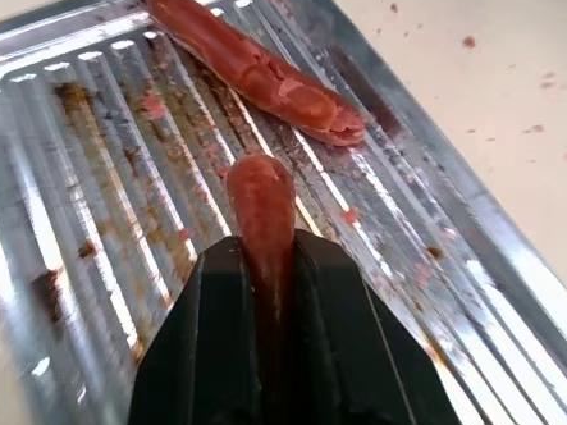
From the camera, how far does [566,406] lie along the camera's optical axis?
5.19 inches

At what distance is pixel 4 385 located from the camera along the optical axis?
0.126 meters

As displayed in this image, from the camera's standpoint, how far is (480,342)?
137mm

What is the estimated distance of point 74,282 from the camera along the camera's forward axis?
0.448 ft

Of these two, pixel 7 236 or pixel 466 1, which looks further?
pixel 466 1

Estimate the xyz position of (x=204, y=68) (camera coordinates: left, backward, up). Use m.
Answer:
(0.027, -0.171, 0.049)

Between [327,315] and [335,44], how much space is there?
0.129 metres

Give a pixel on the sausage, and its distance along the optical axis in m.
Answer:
[260,201], 0.085 m

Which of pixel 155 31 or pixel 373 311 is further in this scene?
pixel 155 31

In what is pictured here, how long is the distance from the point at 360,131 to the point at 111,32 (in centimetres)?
9.3

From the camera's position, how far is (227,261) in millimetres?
84

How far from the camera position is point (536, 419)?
5.13 inches

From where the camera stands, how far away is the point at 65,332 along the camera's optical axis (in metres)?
0.131

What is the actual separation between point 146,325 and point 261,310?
0.062m

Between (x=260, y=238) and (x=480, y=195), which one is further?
(x=480, y=195)

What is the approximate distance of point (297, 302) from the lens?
82 millimetres

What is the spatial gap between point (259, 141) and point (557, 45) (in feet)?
0.386

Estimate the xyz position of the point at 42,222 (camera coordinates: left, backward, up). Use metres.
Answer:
(0.070, -0.142, -0.003)
